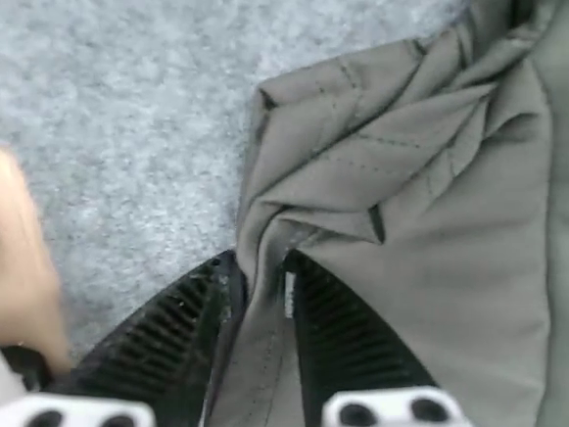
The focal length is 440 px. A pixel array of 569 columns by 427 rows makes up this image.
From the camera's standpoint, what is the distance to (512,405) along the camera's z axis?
15.0cm

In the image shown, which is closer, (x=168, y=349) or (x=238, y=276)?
(x=168, y=349)

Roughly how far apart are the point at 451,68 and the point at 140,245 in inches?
3.98

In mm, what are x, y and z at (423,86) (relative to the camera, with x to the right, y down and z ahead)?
(36, -33, 117)

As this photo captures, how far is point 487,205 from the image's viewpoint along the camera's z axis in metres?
0.13

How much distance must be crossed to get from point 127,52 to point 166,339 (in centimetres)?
7.2

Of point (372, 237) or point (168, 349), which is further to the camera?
point (372, 237)

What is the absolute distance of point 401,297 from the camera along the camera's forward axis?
5.38 inches

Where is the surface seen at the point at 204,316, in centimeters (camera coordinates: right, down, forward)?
(-1.9, 2.5, 10.6)

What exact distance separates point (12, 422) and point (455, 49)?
4.87 inches

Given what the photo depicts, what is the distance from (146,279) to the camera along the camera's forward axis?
14.0 cm

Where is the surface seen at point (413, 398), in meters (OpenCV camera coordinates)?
(0.022, 0.032, 0.079)

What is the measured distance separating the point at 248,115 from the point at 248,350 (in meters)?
0.07

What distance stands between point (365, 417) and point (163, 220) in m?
0.08

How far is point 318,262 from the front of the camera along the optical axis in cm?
13.1

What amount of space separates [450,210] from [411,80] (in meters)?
0.04

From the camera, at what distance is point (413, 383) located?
87mm

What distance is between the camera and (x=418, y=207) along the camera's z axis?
0.13m

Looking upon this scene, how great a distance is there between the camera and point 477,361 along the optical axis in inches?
5.65

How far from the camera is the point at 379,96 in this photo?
0.383 feet
